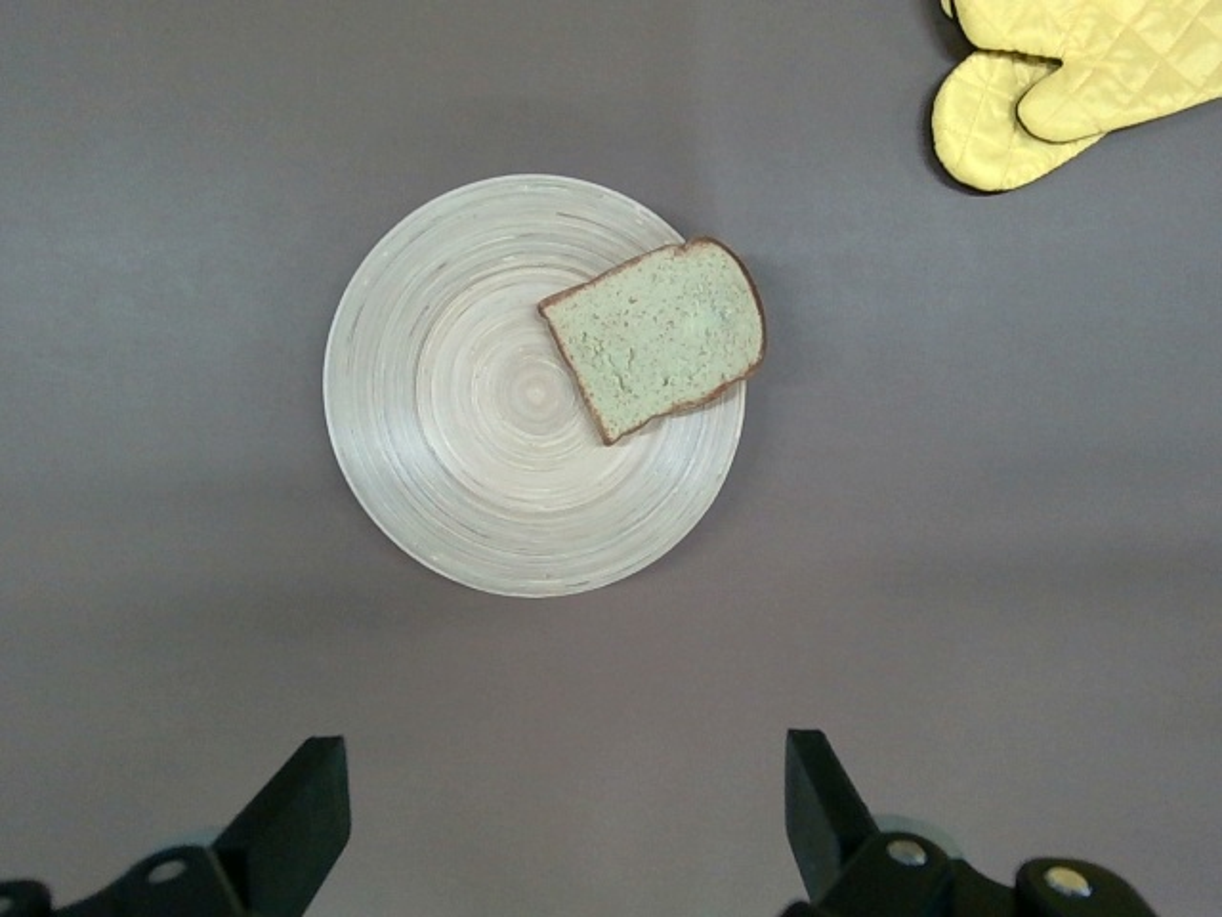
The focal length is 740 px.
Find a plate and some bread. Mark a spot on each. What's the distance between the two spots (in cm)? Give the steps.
Plate: at (472, 457), depth ≈ 56.7 cm
Bread: at (663, 329), depth ≈ 51.7 cm
Offset in the image plane ≈ 16.8 cm
Depth offset = 56.7 - 51.7 = 5.0 cm
Straight-line distance = sqrt(offset in the image plane^2 + depth offset^2) = sqrt(16.8^2 + 5.0^2) = 17.5 cm
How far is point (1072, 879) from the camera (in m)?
0.094
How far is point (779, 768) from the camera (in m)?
0.621
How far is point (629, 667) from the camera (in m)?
0.605
